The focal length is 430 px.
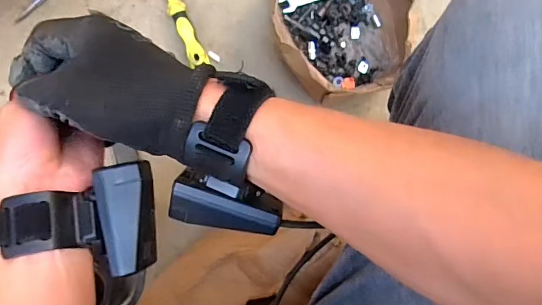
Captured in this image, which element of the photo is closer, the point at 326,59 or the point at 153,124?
the point at 153,124

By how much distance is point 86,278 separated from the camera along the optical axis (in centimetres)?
26.5

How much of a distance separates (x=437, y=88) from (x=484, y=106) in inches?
1.20

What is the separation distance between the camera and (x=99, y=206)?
0.27 meters

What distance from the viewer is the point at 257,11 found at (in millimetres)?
624

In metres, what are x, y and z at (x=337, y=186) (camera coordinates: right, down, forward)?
(0.031, 0.016, 0.203)

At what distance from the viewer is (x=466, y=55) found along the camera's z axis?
0.800 ft

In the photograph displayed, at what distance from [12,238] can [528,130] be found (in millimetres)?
293

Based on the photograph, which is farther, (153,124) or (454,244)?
(153,124)

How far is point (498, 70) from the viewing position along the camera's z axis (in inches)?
9.19

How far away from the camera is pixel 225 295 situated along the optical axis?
475mm

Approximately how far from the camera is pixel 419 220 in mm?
184

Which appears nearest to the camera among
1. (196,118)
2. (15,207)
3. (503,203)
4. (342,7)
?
(503,203)

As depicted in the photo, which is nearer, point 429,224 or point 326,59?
point 429,224

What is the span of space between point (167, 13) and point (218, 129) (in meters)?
0.44

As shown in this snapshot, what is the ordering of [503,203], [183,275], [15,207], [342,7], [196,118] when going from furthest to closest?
[342,7]
[183,275]
[15,207]
[196,118]
[503,203]

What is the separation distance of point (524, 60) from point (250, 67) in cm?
43.8

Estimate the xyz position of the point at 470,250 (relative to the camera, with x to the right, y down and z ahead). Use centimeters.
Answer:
(8.1, 3.9, 17.5)

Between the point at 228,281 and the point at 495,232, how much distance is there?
1.160 ft

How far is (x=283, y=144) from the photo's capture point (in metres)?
0.21

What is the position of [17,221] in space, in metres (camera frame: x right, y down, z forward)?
(-0.147, 0.040, 0.251)

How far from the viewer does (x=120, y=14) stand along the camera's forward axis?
0.61 m

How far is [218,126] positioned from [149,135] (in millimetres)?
41
